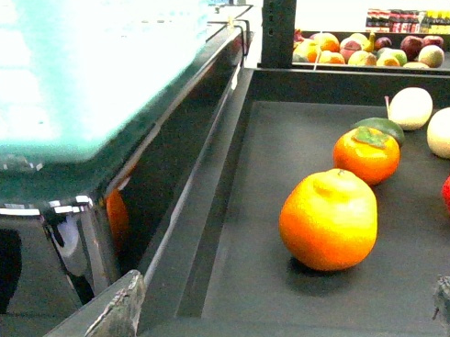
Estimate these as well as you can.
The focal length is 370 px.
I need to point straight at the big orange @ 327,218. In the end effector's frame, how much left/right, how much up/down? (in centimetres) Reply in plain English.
You'd move 5 centimeters right and 9 centimeters down.
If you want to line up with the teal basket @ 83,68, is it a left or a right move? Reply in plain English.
The answer is left.
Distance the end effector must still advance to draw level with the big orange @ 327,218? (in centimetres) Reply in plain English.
The big orange @ 327,218: 19 centimeters.
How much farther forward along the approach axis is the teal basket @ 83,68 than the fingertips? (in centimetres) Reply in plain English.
It's 9 centimeters.
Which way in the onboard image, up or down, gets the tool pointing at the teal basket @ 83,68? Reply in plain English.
Move the hand up.
